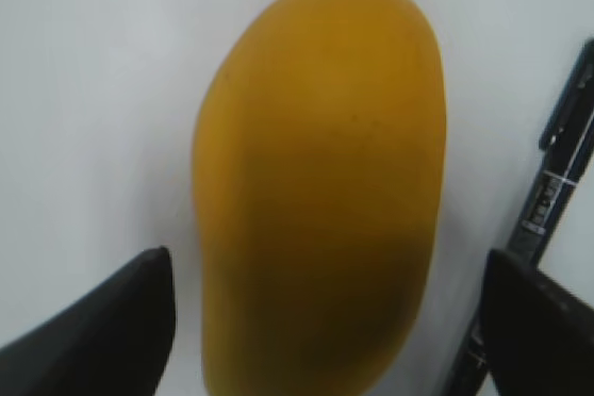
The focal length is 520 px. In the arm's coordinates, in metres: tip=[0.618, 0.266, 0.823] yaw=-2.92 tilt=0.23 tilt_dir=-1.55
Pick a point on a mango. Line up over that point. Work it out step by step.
Mango: pixel (319, 192)
Spot straight below the gripper: (324, 286)
Gap right in the image ≈ -0.002 m
Gap up in the image ≈ 0.024 m
Image right, in the arm's axes = (cos(yaw), sin(yaw)) = (cos(-2.92), sin(-2.92)) = (-0.976, -0.220)
Image up, in the arm's axes = (-sin(yaw), cos(yaw)) = (0.220, -0.976)
Move = gap right · image right + gap up · image up = -0.002 · (-0.976, -0.220) + 0.024 · (0.220, -0.976) = (0.007, -0.023) m
Target = tip + move = (0.618, 0.266) + (0.007, -0.023) = (0.625, 0.243) m
Distance to move = √(0.007² + (-0.023)²) = 0.024 m
Already lined up (within 0.02 m)? 0.024 ≥ 0.02, so no
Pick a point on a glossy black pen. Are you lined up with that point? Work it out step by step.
Glossy black pen: pixel (554, 203)
Spot straight below the gripper: (324, 286)
Gap right in the image ≈ 0.072 m
Gap up in the image ≈ 0.009 m
Image right, in the arm's axes = (cos(yaw), sin(yaw)) = (cos(-2.92), sin(-2.92)) = (-0.976, -0.220)
Image up, in the arm's axes = (-sin(yaw), cos(yaw)) = (0.220, -0.976)
Move = gap right · image right + gap up · image up = 0.072 · (-0.976, -0.220) + 0.009 · (0.220, -0.976) = (-0.068, -0.025) m
Target = tip + move = (0.618, 0.266) + (-0.068, -0.025) = (0.550, 0.241) m
Distance to move = √((-0.068)² + (-0.025)²) = 0.072 m
Lined up (within 0.02 m)? 0.072 ≥ 0.02, so no
